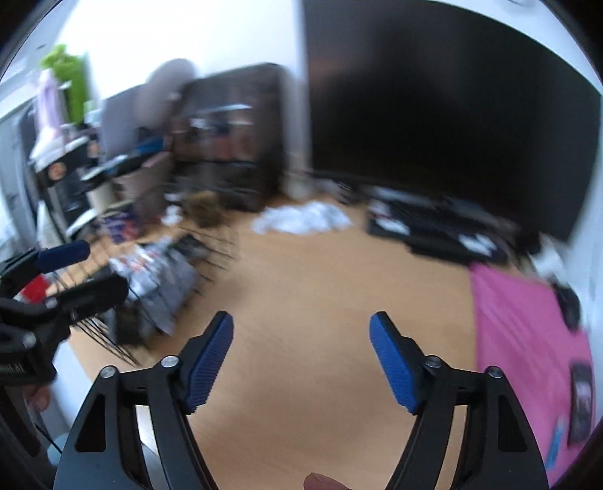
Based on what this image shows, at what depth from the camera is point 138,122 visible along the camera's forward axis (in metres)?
0.403

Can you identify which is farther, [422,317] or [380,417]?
[422,317]

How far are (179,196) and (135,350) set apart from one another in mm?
358

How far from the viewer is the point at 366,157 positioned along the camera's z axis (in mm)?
331

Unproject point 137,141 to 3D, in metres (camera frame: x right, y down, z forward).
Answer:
(-0.422, -0.293, 0.441)

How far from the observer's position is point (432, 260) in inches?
14.09

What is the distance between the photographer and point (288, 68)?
0.398m

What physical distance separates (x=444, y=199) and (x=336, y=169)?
186 mm

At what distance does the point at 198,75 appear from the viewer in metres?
0.449

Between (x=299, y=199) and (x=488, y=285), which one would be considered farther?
(x=299, y=199)

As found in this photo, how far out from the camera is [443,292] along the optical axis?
30.2 cm

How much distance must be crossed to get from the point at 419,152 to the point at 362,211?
0.212 m

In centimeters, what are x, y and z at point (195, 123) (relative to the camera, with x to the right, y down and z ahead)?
(-22.3, -27.6, 40.2)

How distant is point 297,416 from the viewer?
0.627 ft

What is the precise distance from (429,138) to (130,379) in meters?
0.391

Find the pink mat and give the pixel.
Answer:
(527, 339)

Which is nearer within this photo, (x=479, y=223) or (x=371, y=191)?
(x=479, y=223)

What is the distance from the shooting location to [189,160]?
1.543 ft
